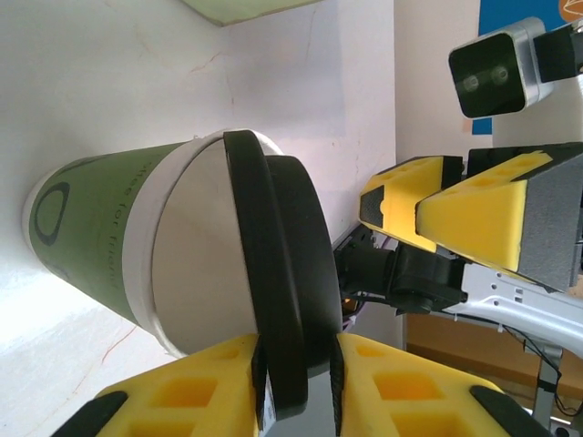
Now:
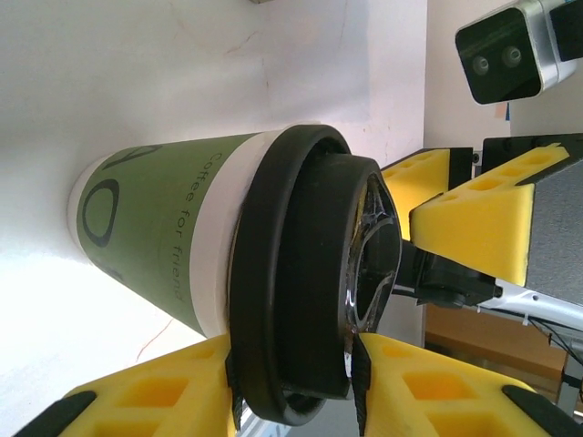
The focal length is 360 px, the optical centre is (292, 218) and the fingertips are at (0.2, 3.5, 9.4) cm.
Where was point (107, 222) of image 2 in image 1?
[55, 222]
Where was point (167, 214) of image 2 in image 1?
[107, 207]
